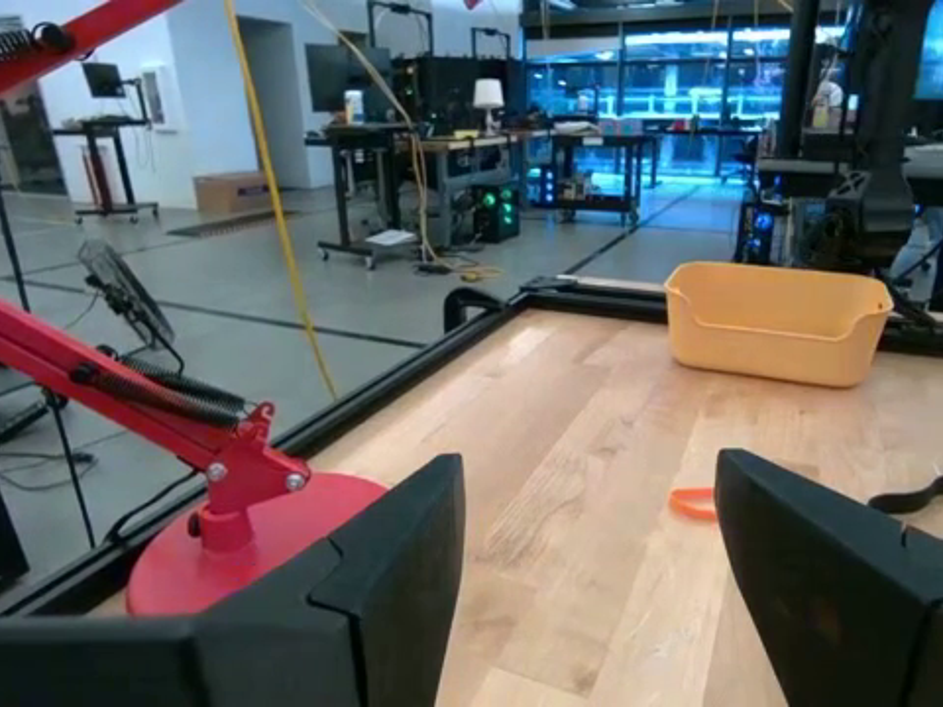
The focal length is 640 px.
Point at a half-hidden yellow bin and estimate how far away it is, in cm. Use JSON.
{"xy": [804, 342], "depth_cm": 56.9}
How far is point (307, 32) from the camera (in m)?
4.924
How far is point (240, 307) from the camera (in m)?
3.631
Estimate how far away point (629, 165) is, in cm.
481.9
